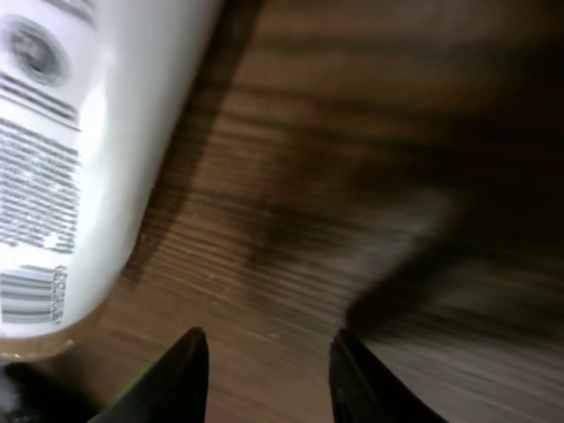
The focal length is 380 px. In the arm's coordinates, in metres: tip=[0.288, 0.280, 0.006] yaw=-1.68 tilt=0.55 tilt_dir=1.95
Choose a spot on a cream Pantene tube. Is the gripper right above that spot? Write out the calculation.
Cream Pantene tube: pixel (41, 82)
Spot straight below the gripper: (291, 308)
Error right in the image ≈ -0.028 m
Error up in the image ≈ 0.066 m
Image right, in the arm's axes = (cos(yaw), sin(yaw)) = (cos(-1.68), sin(-1.68)) = (-0.109, -0.994)
Image up, in the arm's axes = (-sin(yaw), cos(yaw)) = (0.994, -0.109)
Move = error right × image right + error up × image up = -0.028 × (-0.109, -0.994) + 0.066 × (0.994, -0.109) = (0.069, 0.021) m
New position = tip + move = (0.288, 0.280) + (0.069, 0.021) = (0.357, 0.301) m
Distance to move = √(0.069² + 0.021²) = 0.072 m
Lined up (within 0.02 m)? 0.072 ≥ 0.02, so no
